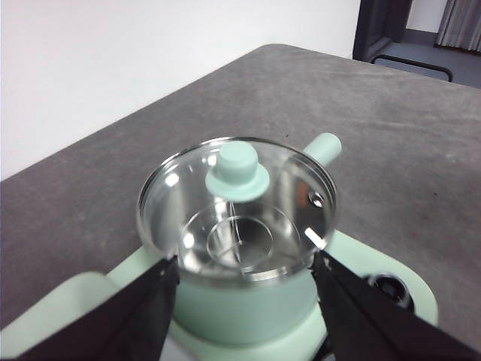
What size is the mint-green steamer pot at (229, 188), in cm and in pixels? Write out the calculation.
True size: about 15.8 cm
Edges: (237, 138), (246, 343)
Size in pixels = sqrt((246 - 237)^2 + (343 - 138)^2) = 205 px
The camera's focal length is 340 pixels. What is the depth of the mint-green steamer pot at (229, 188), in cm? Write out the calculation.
Depth = focal length * true size / size in pixels = 340 * 15.8 / 205 = 26.2 cm
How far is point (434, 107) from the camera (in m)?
0.650
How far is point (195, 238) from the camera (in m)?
0.313
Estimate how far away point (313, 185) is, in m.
0.306
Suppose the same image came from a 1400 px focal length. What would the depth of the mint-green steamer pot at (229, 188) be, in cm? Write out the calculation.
Depth = focal length * true size / size in pixels = 1400 * 15.8 / 205 = 107.9 cm
